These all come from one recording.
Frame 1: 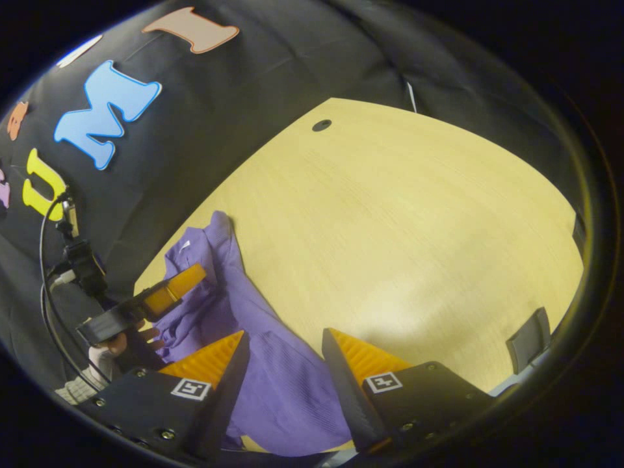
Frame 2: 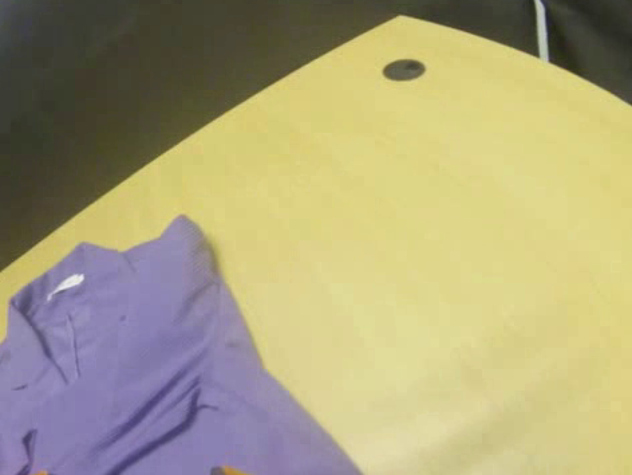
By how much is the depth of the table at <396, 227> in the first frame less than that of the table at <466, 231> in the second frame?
8.8 centimetres
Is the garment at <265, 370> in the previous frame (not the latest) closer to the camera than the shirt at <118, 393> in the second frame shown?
yes
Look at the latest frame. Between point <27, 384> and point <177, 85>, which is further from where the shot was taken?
point <177, 85>
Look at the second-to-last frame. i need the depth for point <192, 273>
23.2 centimetres
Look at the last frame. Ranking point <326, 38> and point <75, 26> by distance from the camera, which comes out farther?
point <326, 38>
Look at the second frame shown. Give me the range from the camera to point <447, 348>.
28.7 centimetres
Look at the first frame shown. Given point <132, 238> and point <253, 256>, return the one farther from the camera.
point <132, 238>
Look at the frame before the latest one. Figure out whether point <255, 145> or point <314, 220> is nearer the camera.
point <314, 220>
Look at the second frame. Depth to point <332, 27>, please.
60.6 centimetres
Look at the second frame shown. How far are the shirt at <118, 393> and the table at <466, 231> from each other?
31.7 centimetres
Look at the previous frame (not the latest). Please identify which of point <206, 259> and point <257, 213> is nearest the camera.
point <206, 259>
